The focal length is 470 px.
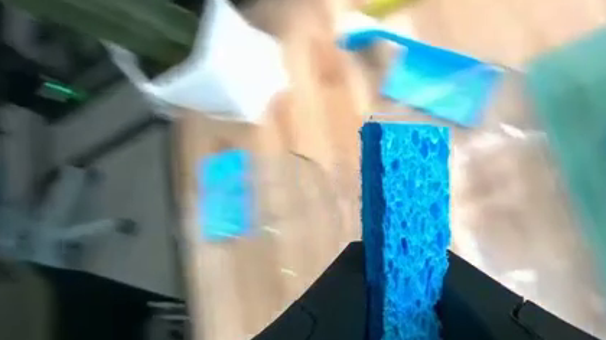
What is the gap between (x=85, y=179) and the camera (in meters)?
2.303

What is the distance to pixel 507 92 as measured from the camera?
443 mm

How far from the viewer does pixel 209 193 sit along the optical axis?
2.056 feet

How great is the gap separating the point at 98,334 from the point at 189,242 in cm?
42.7

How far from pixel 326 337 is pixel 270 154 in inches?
20.92

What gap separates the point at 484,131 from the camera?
446 millimetres

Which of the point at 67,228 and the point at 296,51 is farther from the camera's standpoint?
the point at 67,228

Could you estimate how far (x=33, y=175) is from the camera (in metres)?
2.554

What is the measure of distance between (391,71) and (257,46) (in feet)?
0.528

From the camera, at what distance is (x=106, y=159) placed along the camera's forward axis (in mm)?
2261

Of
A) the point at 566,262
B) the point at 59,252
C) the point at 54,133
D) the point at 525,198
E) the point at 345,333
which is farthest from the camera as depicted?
the point at 54,133

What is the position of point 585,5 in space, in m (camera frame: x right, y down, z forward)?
(0.269, -0.159, 0.422)

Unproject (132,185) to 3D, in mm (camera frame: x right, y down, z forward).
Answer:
(-722, 67, 2108)

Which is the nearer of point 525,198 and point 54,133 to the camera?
point 525,198

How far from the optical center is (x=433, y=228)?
0.079 metres

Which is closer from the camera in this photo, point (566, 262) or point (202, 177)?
point (566, 262)

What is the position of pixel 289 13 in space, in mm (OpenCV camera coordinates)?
(-16, -207, 637)

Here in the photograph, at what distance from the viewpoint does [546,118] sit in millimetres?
416

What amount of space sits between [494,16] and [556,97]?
11.3cm

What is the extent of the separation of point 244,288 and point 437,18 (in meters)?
0.380

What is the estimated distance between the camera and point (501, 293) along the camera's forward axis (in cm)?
7.4

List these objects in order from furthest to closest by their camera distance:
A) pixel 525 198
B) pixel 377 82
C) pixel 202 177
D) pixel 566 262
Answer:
pixel 202 177 → pixel 377 82 → pixel 525 198 → pixel 566 262

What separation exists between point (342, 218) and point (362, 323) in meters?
0.439
